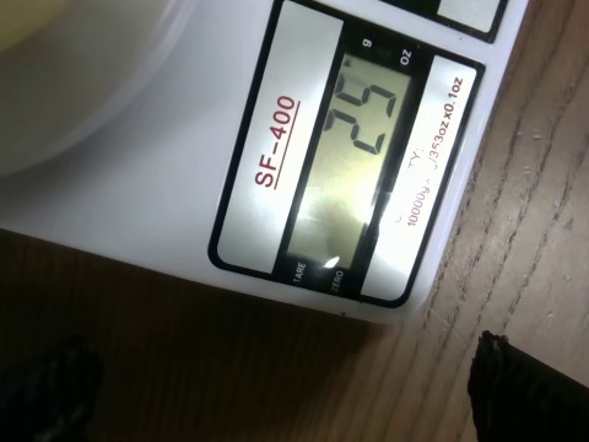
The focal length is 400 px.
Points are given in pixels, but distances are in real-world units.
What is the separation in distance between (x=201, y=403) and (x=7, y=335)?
65 millimetres

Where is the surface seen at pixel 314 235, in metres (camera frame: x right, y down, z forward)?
(0.005, 0.004, 0.103)

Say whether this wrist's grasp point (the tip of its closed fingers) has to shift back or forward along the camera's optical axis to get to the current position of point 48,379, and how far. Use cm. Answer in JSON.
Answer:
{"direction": "back", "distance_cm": 1.7}

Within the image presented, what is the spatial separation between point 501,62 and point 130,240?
10.5 centimetres

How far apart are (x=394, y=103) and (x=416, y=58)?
12 mm

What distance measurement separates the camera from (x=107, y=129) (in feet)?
0.31

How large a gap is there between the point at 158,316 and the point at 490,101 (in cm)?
11.4

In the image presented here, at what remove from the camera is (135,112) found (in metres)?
0.09

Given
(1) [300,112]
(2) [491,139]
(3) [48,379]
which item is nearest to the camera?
(3) [48,379]

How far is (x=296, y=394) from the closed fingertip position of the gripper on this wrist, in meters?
0.04

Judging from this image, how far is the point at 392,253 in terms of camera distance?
0.11m

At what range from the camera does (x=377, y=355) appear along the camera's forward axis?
129mm

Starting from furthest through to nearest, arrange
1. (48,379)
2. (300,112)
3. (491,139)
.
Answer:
(491,139) → (300,112) → (48,379)

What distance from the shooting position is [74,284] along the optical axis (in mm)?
122

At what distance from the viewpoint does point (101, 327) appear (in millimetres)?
124

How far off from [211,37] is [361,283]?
7.2 centimetres

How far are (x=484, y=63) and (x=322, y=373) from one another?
10.2 cm

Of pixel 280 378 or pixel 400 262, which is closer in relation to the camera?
pixel 400 262

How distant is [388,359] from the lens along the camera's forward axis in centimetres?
12.9

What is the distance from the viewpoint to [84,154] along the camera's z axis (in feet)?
0.31

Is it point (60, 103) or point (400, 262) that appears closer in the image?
point (60, 103)

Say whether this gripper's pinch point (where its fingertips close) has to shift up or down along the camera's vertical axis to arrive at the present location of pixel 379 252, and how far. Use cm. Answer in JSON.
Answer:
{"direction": "up", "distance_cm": 2.6}

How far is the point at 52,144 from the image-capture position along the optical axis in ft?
0.28

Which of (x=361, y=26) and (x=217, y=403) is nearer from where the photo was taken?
(x=361, y=26)

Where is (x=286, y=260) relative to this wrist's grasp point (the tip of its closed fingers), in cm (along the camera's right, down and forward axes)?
(0.0, -2.4, 0.8)

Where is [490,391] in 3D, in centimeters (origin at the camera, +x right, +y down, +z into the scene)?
(4.6, 4.0, 9.3)

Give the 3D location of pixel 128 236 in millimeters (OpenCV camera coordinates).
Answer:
(-41, 4, 98)
